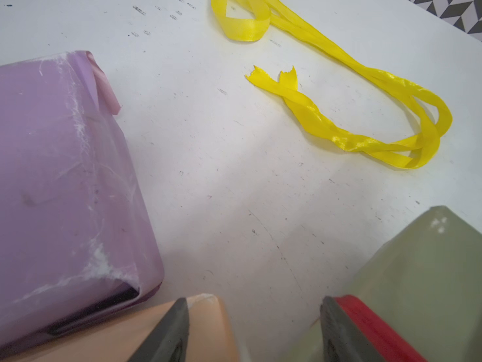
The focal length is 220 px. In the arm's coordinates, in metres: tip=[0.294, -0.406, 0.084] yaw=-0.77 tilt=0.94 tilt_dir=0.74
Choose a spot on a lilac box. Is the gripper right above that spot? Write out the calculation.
Lilac box: pixel (34, 248)
Going straight down, the gripper lands at: (232, 297)
Gap right in the image: about -0.087 m
Gap up in the image: about 0.019 m
Image right, in the arm's axes = (cos(yaw), sin(yaw)) = (cos(-0.77), sin(-0.77)) = (0.718, -0.696)
Image up, in the arm's axes = (-sin(yaw), cos(yaw)) = (0.696, 0.718)
Move = gap right * image right + gap up * image up = -0.087 * (0.718, -0.696) + 0.019 * (0.696, 0.718) = (-0.049, 0.074) m
New position = tip + move = (0.294, -0.406) + (-0.049, 0.074) = (0.245, -0.332) m
Distance to move = sqrt((-0.049)^2 + 0.074^2) = 0.089 m
Lined up (within 0.02 m)? 0.089 >= 0.02, so no
